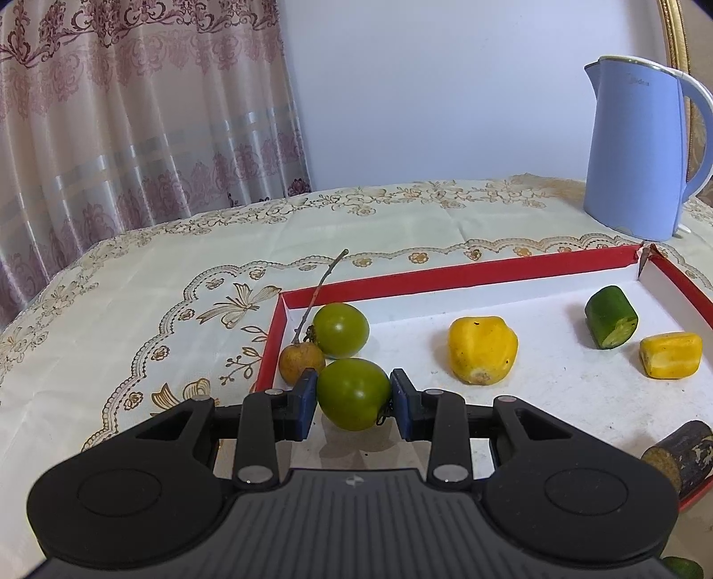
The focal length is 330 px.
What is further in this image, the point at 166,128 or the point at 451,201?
the point at 166,128

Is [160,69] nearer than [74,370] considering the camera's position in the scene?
No

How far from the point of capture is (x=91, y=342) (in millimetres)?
262

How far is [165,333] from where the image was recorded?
0.856 feet

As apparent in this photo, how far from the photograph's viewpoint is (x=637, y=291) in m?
0.212

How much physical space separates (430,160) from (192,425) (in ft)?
3.720

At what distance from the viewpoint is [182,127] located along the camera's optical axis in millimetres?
755

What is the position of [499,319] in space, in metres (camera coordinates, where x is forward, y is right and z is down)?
(0.184, 0.086, 0.013)

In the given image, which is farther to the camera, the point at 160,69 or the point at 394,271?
the point at 160,69

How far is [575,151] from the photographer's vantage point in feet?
2.708

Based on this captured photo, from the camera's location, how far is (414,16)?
764 millimetres

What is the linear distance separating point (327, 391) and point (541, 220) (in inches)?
13.90

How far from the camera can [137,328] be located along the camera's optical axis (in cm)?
27.3

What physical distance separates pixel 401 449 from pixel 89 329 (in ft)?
1.121

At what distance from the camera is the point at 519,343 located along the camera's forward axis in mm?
196

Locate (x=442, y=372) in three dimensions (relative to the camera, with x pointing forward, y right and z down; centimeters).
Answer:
(18.8, 5.2, 4.4)

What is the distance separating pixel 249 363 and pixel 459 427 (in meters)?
0.172
